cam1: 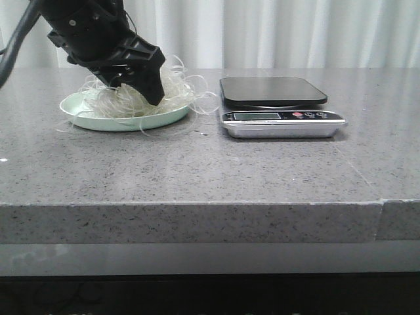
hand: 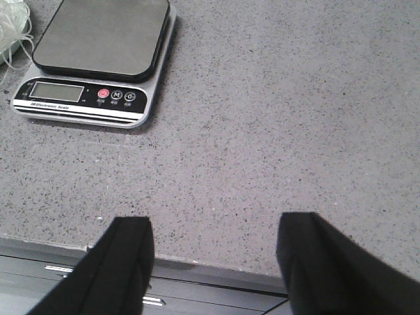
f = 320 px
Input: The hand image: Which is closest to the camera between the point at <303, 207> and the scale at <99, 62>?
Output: The point at <303, 207>.
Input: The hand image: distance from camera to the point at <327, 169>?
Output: Around 33.2 centimetres.
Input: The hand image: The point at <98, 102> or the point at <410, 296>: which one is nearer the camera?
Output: The point at <410, 296>.
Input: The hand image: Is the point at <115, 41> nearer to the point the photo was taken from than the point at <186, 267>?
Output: No.
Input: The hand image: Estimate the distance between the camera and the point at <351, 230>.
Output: Around 29.9 centimetres.
